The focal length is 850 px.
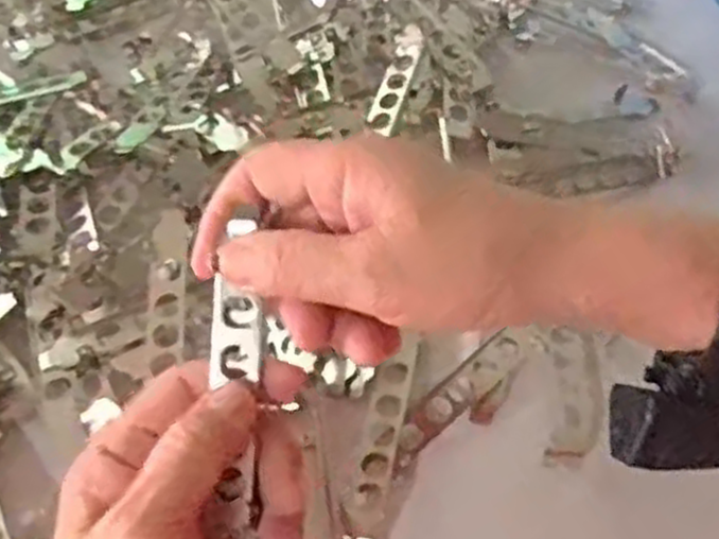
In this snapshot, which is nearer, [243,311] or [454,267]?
[454,267]

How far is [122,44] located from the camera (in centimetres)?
55.4

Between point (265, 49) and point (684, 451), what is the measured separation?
34.8 centimetres

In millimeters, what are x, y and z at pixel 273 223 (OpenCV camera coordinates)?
(-34, -18, 338)

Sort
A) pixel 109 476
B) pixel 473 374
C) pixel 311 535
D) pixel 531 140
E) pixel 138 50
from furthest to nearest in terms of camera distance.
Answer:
pixel 138 50
pixel 531 140
pixel 473 374
pixel 311 535
pixel 109 476

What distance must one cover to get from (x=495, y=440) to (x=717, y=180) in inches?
8.82

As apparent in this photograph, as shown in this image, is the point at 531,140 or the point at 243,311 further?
the point at 531,140

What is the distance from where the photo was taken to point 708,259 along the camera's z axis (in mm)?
288

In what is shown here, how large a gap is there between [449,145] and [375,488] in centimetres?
20.7

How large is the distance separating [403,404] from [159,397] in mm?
131

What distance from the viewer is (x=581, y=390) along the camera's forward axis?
1.365ft

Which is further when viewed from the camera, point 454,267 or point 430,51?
point 430,51

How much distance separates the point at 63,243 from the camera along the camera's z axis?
456 millimetres

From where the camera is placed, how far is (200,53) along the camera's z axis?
53.8cm

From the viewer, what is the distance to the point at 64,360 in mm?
425

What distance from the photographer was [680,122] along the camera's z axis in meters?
0.517

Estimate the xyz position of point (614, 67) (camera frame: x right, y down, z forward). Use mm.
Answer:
(166, -131, 541)

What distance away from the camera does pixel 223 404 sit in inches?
12.42

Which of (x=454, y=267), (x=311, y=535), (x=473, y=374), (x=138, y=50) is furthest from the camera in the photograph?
(x=138, y=50)

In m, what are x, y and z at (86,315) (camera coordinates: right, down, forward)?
(-0.139, 0.023, 0.439)

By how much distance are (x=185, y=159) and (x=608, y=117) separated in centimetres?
25.5

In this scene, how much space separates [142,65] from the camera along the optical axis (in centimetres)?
54.1

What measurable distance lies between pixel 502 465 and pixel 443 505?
3.3cm
